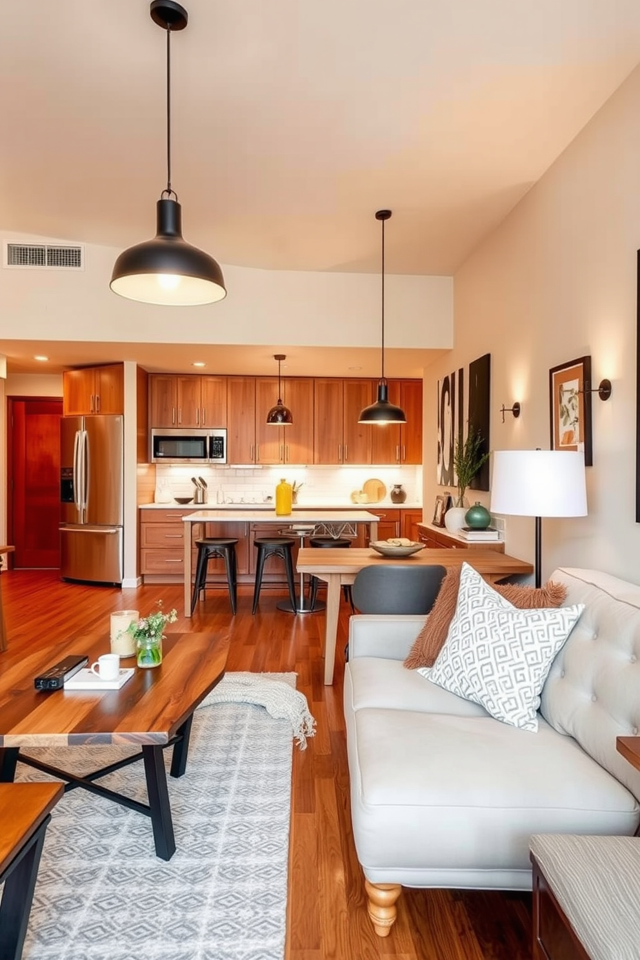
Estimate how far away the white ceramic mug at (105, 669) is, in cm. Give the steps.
Opposite edges: (90, 669), (120, 669)
Physical span ~ 9.8 cm
Apparent span = 120 - 90 = 30 px
Focal length ~ 540 px
Depth = focal length * physical span / apparent span = 540 * 9.8 / 30 = 176.4 cm
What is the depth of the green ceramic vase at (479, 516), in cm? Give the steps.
Opposite edges: (478, 502), (478, 530)
Physical span ~ 19.6 cm
Apparent span = 530 - 502 = 28 px
Depth = focal length * physical span / apparent span = 540 * 19.6 / 28 = 378.0 cm
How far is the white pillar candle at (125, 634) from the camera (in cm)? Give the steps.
Opposite edges: (125, 609), (125, 658)
Physical span ~ 18.2 cm
Apparent span = 658 - 609 = 49 px
Depth = focal length * physical span / apparent span = 540 * 18.2 / 49 = 200.6 cm
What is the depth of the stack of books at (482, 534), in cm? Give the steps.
Opposite edges: (458, 534), (500, 536)
Physical span ~ 27.9 cm
Apparent span = sqrt((500 - 458)**2 + (536 - 534)**2) = 42 px
Depth = focal length * physical span / apparent span = 540 * 27.9 / 42 = 358.7 cm
